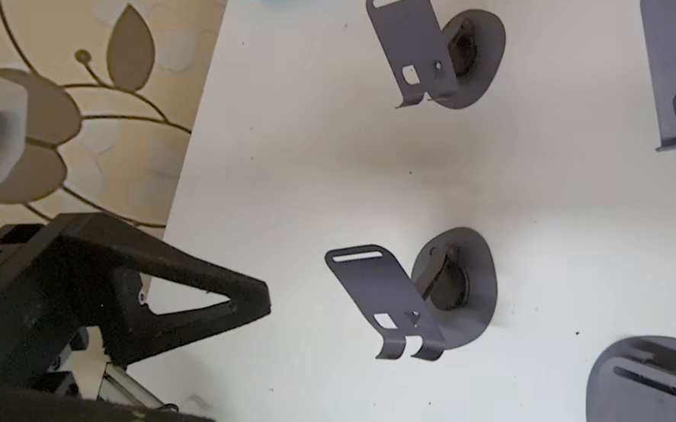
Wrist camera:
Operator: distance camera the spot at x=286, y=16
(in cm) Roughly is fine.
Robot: about 67 centimetres
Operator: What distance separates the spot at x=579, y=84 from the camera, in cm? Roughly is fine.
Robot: about 32 centimetres
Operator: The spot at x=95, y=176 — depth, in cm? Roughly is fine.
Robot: about 82 centimetres
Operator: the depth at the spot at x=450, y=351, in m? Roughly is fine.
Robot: about 0.37 metres
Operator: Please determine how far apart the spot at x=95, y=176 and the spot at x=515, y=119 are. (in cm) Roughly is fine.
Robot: about 64 centimetres
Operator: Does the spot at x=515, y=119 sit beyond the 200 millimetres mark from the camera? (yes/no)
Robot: yes
